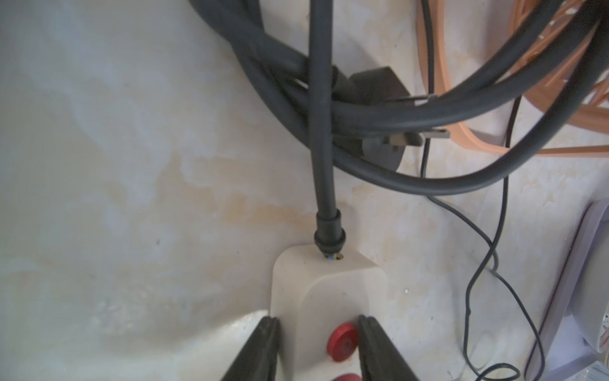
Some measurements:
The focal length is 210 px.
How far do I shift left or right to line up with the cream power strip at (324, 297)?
0.5 cm to the right
